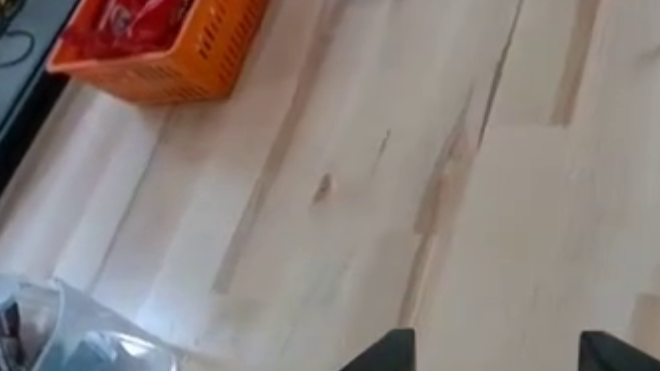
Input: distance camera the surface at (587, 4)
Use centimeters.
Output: 33.5 cm
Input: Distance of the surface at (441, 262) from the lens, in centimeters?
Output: 29.8 cm
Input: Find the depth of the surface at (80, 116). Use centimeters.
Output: 52.0 cm
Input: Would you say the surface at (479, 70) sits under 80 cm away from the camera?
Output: yes
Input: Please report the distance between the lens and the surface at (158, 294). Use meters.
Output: 0.382 m
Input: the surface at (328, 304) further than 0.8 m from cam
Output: no
